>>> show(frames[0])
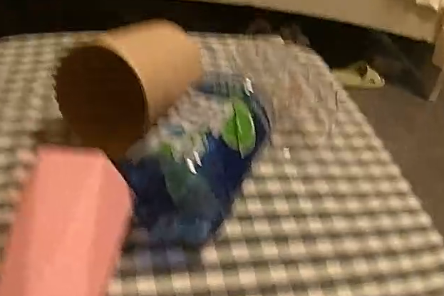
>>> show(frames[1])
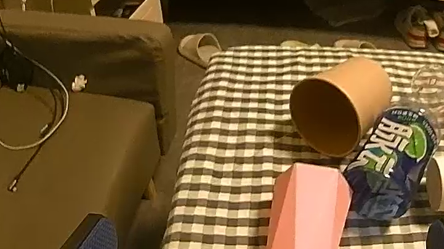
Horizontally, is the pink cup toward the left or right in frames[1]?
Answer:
right
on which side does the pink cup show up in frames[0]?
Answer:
left
